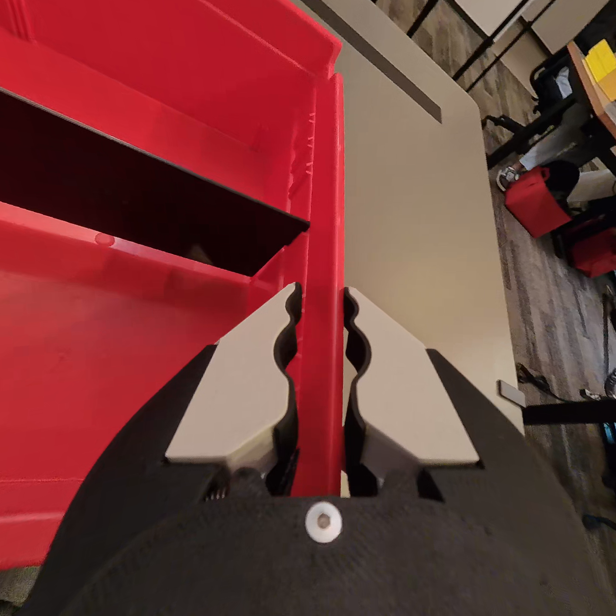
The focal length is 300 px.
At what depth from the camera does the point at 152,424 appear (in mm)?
70

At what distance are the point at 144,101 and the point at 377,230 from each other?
0.23 meters

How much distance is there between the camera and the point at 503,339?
0.36 meters

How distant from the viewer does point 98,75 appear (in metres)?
0.22

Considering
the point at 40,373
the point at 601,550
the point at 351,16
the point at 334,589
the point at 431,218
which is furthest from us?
the point at 601,550

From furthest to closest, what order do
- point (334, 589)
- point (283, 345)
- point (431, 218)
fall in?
point (431, 218) → point (283, 345) → point (334, 589)

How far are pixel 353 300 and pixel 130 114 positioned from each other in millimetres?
224

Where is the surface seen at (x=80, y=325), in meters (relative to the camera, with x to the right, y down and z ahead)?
(-0.121, 0.010, 0.167)

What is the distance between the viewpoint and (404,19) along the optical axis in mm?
2609

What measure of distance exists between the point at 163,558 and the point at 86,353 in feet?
0.50

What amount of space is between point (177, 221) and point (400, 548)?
172 mm

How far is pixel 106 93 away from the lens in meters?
0.22

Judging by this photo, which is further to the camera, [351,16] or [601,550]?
[601,550]

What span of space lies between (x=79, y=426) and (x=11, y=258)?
0.308 feet

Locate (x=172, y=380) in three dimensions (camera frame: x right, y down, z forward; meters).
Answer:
(-0.036, 0.020, 0.082)

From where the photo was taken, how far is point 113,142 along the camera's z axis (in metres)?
0.13

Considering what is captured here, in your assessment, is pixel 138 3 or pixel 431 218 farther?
pixel 431 218

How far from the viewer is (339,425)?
118 mm

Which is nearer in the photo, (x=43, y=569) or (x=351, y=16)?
(x=43, y=569)

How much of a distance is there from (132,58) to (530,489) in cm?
30.9

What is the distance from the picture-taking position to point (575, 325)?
87.01 inches

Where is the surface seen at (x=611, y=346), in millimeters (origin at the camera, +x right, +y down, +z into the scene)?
(2630, 334, 2421)

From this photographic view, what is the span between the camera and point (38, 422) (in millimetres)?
145
